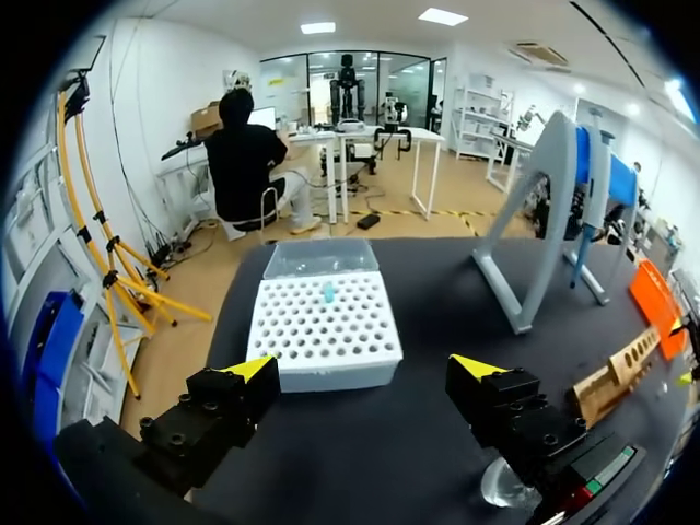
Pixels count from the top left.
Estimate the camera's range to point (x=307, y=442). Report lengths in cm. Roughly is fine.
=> 17 centimetres.
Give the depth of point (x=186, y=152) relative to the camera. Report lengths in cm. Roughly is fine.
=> 120 centimetres.
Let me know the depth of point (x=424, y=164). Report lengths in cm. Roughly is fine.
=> 317 centimetres.
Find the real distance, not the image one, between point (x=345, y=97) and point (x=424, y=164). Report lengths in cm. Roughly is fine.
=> 158 centimetres.
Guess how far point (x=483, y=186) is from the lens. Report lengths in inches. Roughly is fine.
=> 106 inches.
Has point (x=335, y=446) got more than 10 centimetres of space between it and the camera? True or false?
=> True.
